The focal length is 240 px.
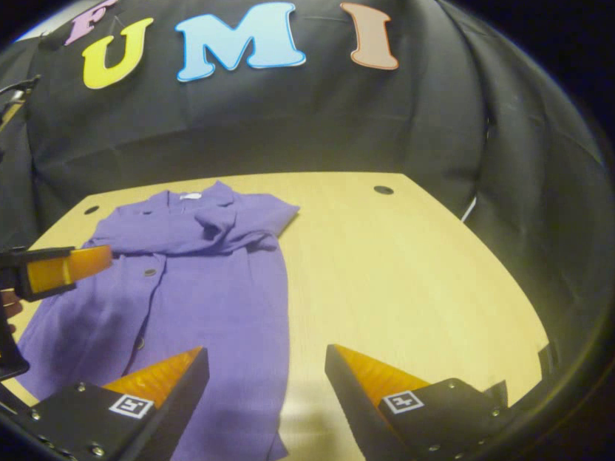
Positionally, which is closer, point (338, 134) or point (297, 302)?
point (297, 302)

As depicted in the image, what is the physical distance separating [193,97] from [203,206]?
0.366 meters

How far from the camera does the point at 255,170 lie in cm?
67.0

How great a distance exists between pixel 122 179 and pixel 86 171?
18.5cm

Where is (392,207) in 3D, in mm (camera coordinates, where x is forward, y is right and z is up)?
(519, 195, 61)

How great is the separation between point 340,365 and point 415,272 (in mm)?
262

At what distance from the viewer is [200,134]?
22.63 inches

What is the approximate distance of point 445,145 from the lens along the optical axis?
630 mm

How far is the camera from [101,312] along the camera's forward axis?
208 millimetres

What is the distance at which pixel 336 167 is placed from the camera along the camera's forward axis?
69.5 cm

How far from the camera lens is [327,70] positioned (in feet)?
1.638

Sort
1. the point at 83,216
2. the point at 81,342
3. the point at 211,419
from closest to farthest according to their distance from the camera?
the point at 211,419
the point at 81,342
the point at 83,216

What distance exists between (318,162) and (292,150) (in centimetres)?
9.0

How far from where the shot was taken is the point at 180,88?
0.478 metres

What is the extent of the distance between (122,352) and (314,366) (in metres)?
0.215

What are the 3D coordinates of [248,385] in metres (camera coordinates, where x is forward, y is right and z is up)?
(0.175, -0.048, -0.166)

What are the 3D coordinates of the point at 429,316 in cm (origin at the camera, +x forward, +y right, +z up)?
(26.3, 16.4, -12.1)

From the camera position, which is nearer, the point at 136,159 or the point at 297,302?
the point at 297,302

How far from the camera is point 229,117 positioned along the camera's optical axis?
556 mm

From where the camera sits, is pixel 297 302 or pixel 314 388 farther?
pixel 297 302

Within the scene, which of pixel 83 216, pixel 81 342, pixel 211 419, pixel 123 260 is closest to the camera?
pixel 211 419

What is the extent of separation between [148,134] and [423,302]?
0.803 metres

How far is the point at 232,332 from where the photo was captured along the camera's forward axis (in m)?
0.227
